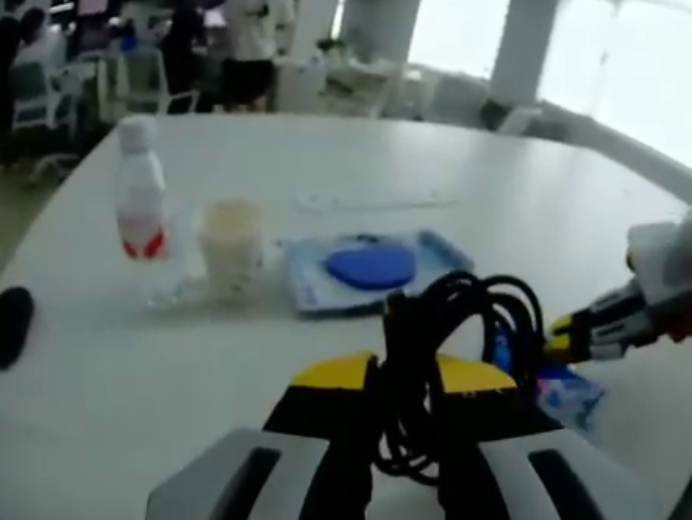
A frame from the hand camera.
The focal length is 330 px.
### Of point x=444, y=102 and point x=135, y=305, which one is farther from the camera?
Point x=444, y=102

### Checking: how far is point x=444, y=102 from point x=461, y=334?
2329 millimetres

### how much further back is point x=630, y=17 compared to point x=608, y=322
984 millimetres

